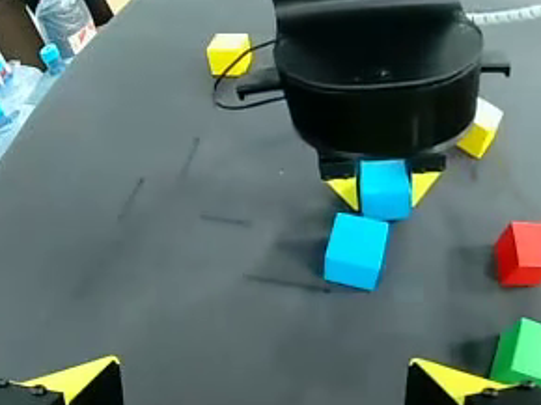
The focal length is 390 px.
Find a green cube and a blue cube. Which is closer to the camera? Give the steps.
Green cube: at (528, 348), depth ≈ 16.0 cm
Blue cube: at (359, 239), depth ≈ 20.7 cm
Compare the depths: 16.0 < 20.7
Closer to the camera: green cube
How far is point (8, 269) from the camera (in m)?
0.260
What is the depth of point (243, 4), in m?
0.427
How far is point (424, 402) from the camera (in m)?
0.088
